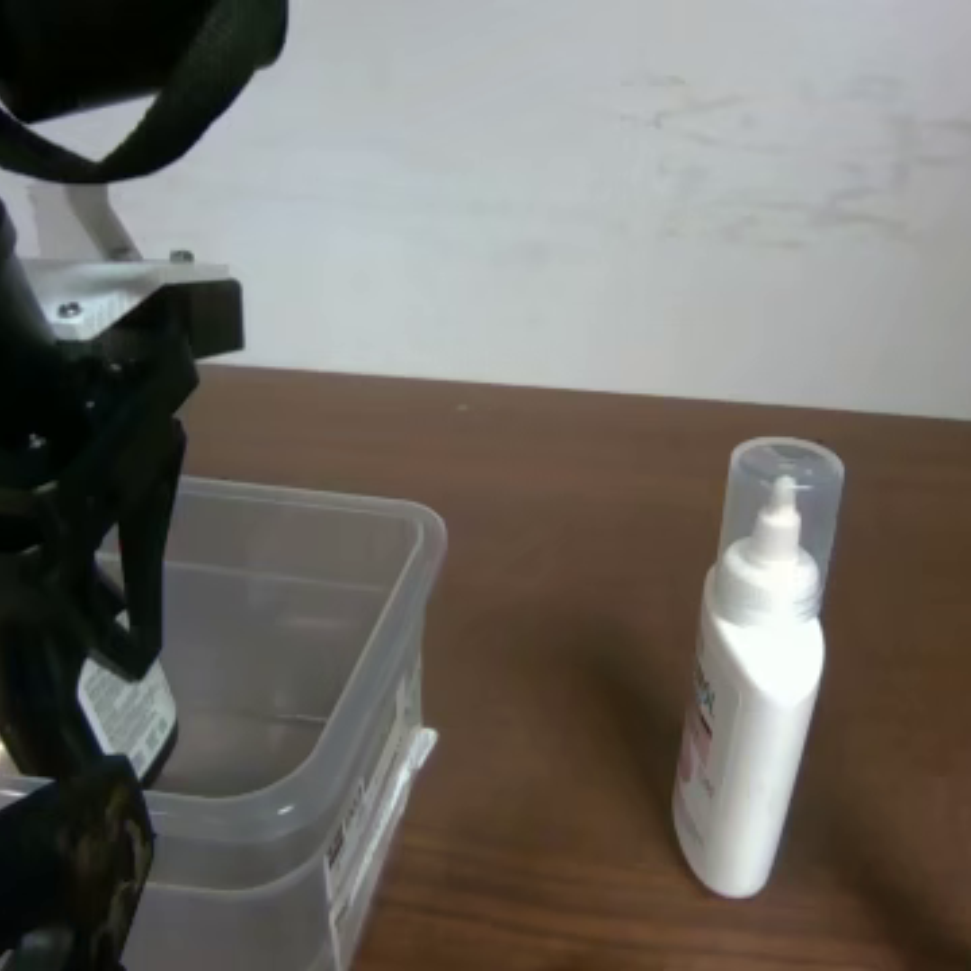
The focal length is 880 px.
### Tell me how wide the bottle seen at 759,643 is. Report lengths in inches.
1.3

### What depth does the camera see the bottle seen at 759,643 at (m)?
0.236

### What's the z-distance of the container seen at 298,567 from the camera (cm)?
30.0

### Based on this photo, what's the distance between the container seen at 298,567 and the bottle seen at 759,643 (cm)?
15.8

